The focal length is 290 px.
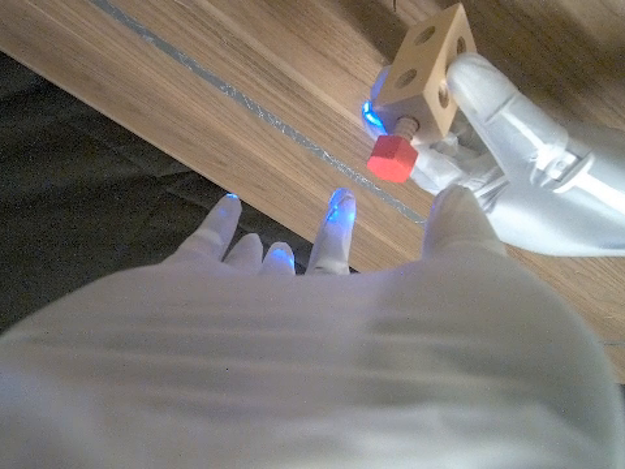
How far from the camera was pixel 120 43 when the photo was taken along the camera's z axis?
1.233ft

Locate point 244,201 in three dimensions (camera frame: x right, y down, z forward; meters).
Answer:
(-0.148, -0.065, 0.614)

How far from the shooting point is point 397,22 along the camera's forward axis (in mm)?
250

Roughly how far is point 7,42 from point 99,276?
387mm

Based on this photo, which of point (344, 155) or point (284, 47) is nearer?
point (284, 47)

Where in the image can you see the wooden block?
(429, 68)

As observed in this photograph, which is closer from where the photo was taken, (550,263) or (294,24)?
(294,24)

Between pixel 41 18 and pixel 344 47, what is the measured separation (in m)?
0.436

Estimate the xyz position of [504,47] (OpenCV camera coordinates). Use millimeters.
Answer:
(149, -134, 239)

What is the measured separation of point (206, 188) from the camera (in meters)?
0.593

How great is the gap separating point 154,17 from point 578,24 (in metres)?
0.391

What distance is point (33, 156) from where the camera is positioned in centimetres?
48.7

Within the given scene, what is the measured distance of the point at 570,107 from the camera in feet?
0.844

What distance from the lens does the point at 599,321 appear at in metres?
0.498

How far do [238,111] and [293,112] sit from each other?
86 mm

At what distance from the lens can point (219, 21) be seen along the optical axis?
0.303 metres

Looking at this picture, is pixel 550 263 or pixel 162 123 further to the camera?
pixel 162 123

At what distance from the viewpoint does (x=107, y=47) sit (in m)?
0.391
